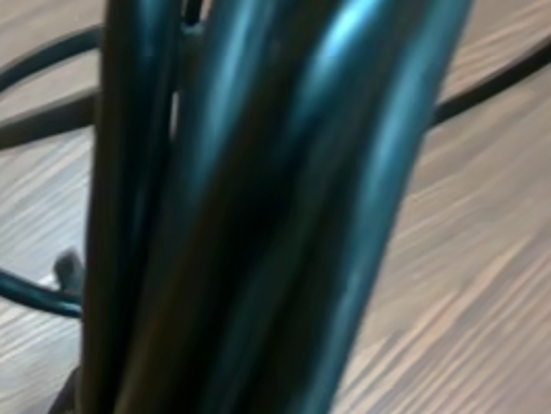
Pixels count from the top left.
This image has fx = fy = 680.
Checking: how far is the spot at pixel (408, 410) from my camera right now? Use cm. It's 51.1 centimeters away.
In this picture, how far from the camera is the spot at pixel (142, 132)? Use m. Looks like 0.066 meters.
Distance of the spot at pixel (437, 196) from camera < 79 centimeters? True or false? True
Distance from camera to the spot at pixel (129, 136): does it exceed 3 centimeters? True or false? True
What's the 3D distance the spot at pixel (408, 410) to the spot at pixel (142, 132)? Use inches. About 19.0 inches.
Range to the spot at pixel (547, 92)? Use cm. Roughly 64.4 centimeters.
